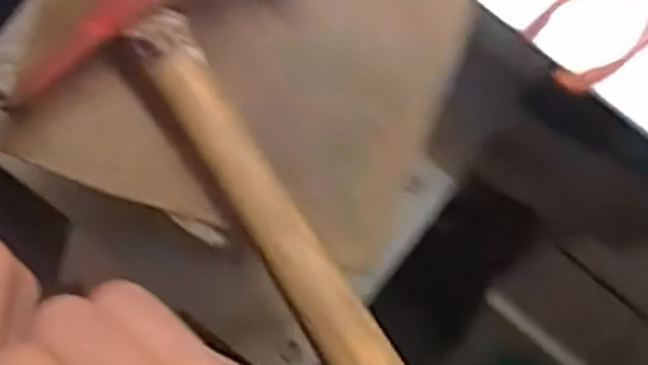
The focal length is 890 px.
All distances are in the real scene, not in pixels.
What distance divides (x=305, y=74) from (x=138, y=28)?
3.11 inches

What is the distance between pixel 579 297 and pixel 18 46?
933mm

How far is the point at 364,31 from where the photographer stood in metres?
0.404

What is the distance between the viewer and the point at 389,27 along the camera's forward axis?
1.324 ft

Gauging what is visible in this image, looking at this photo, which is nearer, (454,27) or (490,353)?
(454,27)

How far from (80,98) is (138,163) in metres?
0.040

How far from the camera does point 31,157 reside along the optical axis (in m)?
0.395

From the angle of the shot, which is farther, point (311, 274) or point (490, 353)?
point (490, 353)

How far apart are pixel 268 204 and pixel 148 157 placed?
59mm

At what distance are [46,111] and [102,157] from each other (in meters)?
0.033

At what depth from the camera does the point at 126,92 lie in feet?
1.267

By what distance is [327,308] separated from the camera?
1.252 feet

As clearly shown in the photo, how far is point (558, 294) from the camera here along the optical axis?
117.6 cm

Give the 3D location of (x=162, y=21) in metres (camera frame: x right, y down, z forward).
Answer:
(-0.069, -0.069, 0.374)

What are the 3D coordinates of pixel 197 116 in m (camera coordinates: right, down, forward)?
(-0.055, -0.029, 0.379)

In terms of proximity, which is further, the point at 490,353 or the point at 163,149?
the point at 490,353

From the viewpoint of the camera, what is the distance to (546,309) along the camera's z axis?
1153mm

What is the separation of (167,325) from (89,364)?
0.079ft

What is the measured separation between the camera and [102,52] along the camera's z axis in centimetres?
38.1

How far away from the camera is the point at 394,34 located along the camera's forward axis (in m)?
0.403

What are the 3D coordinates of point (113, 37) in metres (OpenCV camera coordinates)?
(-0.092, -0.063, 0.378)
